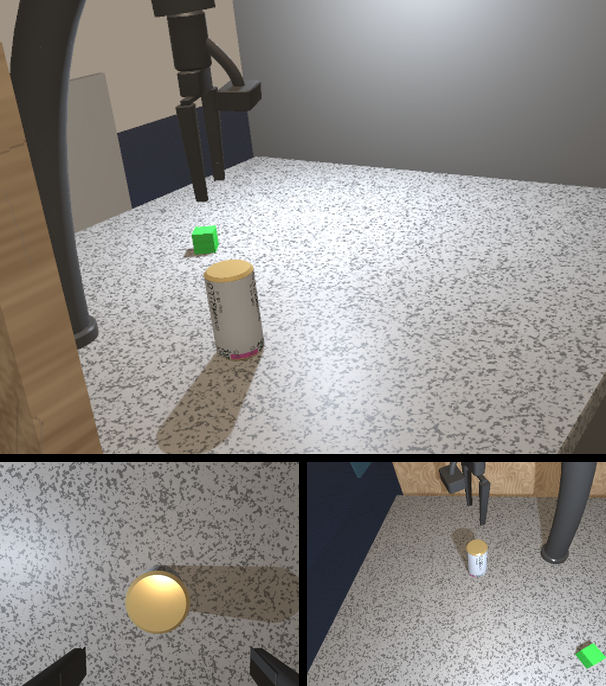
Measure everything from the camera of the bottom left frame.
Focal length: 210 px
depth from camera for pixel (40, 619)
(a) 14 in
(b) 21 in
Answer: (a) 14 in
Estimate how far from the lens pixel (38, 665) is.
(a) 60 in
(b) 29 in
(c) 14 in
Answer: (c) 14 in
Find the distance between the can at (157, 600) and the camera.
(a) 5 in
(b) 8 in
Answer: (b) 8 in
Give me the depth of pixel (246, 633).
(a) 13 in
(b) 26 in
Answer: (a) 13 in
